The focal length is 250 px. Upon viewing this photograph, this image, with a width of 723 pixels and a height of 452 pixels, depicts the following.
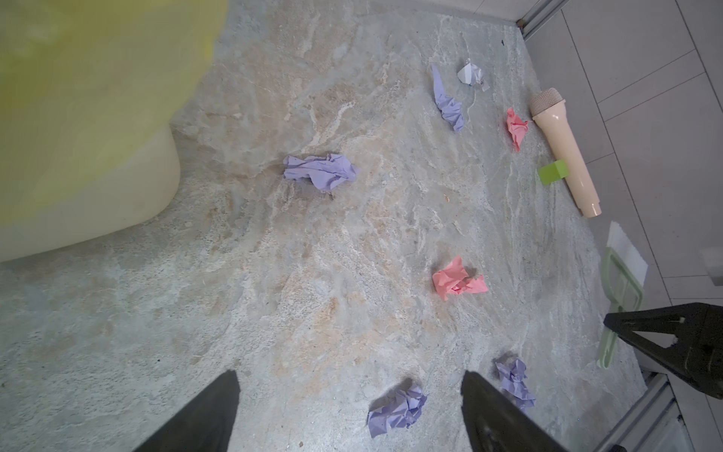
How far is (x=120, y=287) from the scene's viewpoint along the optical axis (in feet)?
0.69

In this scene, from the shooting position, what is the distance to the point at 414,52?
15.76 inches

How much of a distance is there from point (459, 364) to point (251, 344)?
253mm

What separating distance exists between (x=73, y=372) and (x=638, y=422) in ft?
2.45

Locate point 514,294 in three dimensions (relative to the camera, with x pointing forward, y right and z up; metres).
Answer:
(0.383, 0.252, -0.076)

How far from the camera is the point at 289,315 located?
0.26m

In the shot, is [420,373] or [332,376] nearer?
[332,376]

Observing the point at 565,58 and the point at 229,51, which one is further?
the point at 565,58

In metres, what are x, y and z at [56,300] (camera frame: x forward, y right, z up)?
(0.195, -0.226, -0.042)

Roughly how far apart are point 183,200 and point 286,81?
17.8cm

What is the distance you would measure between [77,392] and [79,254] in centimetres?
9.8

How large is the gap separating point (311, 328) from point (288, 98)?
24.9cm

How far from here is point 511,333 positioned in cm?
36.6

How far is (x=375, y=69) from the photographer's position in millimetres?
363

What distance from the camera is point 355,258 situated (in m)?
0.29

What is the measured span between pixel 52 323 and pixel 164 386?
0.09 m

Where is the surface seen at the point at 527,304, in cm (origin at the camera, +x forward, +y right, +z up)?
(39.0, 27.7, -9.2)

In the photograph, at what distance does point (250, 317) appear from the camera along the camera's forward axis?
24.3cm

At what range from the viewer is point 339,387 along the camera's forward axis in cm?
26.1

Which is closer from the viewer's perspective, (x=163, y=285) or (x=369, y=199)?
(x=163, y=285)

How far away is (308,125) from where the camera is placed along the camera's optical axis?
1.001 feet

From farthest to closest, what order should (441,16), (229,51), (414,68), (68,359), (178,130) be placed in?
1. (441,16)
2. (414,68)
3. (229,51)
4. (178,130)
5. (68,359)

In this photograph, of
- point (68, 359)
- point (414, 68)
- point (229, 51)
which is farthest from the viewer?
point (414, 68)
